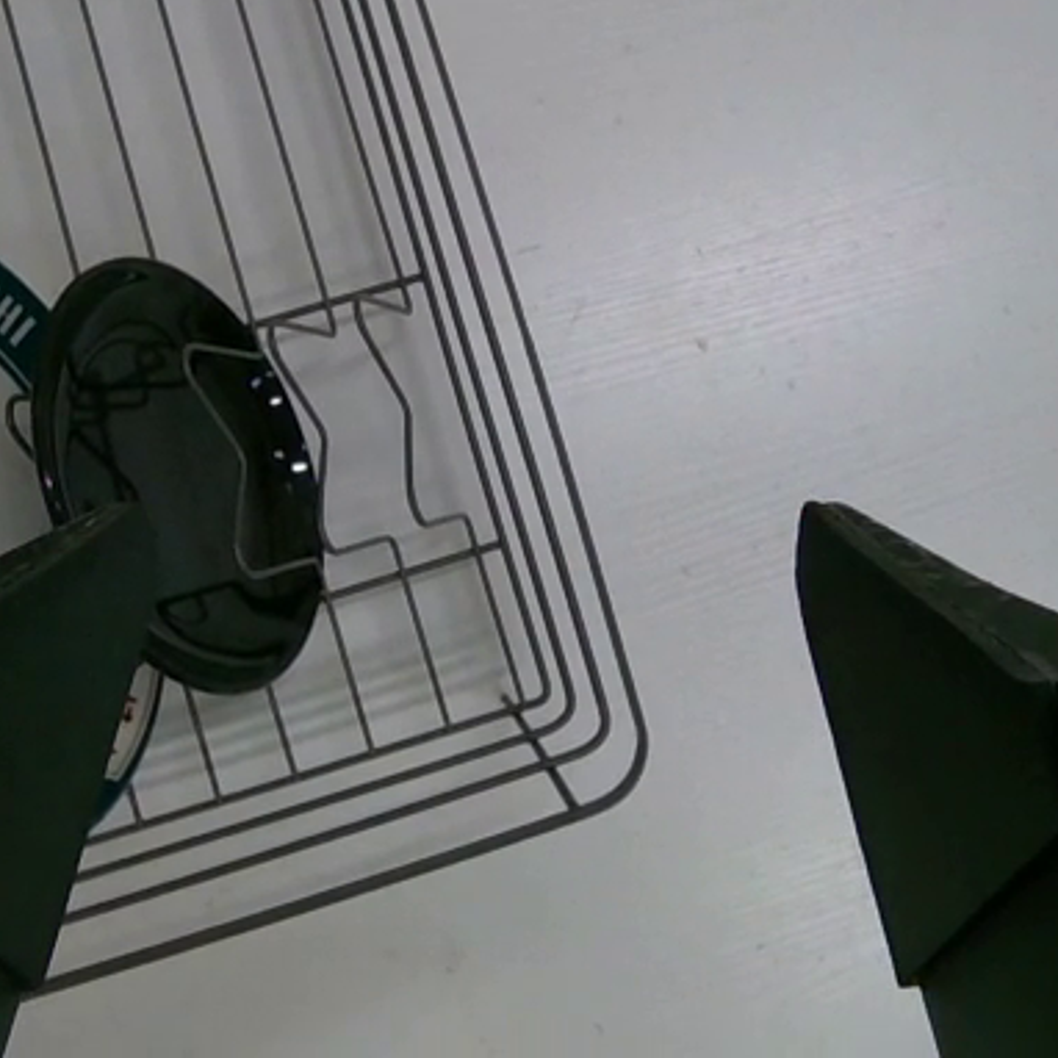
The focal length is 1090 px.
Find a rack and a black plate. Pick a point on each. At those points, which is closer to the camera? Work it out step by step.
Rack: at (78, 6), depth ≈ 45.2 cm
Black plate: at (209, 447), depth ≈ 35.6 cm
Compare the depths: 35.6 < 45.2
Closer: black plate
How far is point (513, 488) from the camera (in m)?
0.44
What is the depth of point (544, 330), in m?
0.45
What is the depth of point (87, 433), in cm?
31.5
